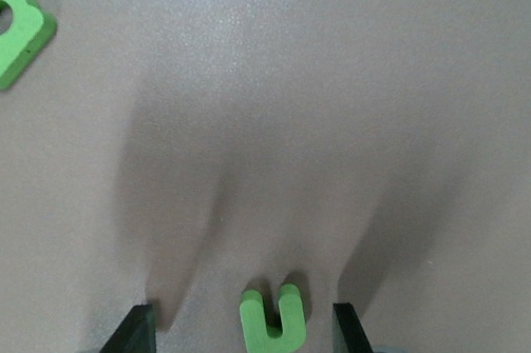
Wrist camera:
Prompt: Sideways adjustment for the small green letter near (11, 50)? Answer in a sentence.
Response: My estimate is 2.9 inches left.

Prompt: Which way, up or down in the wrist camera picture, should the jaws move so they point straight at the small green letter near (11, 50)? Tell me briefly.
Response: In the picture, up.

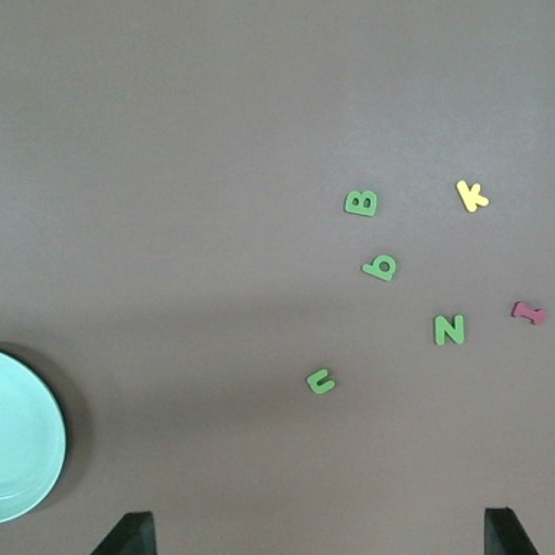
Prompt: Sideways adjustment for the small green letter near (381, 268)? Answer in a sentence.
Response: My estimate is 1.6 inches right.

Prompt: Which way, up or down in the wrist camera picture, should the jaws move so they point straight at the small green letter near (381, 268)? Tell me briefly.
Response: In the picture, up.

